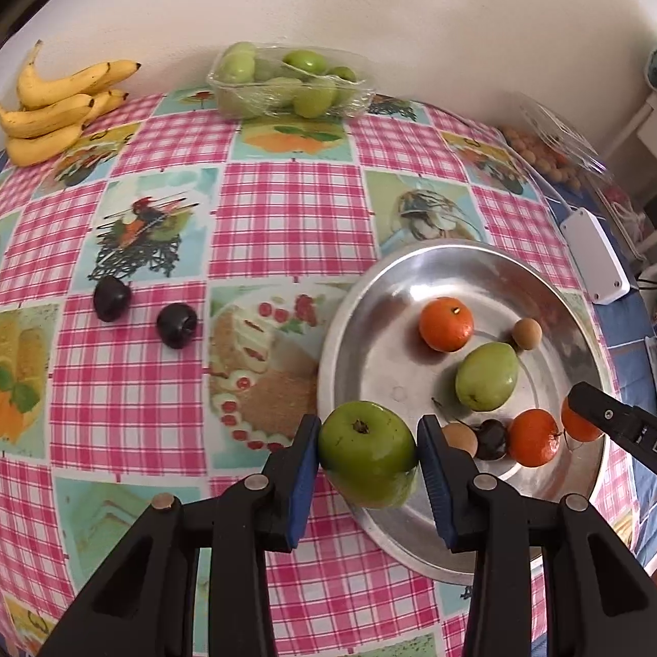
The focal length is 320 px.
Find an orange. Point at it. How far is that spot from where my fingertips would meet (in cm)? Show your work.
Where the fingertips would meet: at (366, 425), depth: about 13.1 cm
Orange: at (446, 320), depth: about 19.3 cm
Forward = object depth - fingertip depth = 19.3 - 13.1 = 6.2 cm
Right of the fingertips: about 5.0 cm
Down from the fingertips: about -4.9 cm
Total distance = sqrt(forward^2 + right^2 + down^2) = sqrt(6.2^2 + 5.0^2 + (-4.9)^2) = 9.4 cm
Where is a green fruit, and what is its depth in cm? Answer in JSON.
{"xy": [366, 447], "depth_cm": 10.3}
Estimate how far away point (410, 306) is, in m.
0.217
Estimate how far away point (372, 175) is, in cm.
26.4
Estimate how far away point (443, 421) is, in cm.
19.9
